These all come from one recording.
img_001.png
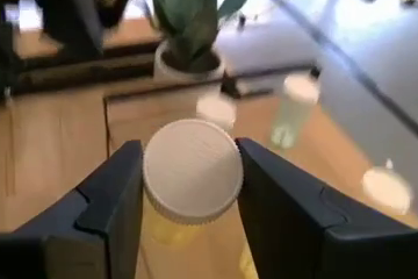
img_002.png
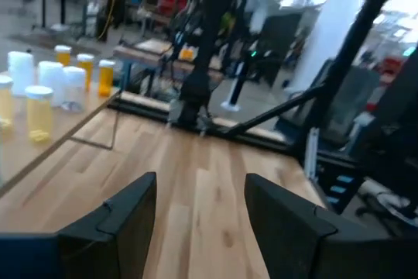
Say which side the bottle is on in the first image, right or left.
right
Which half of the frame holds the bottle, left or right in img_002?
left
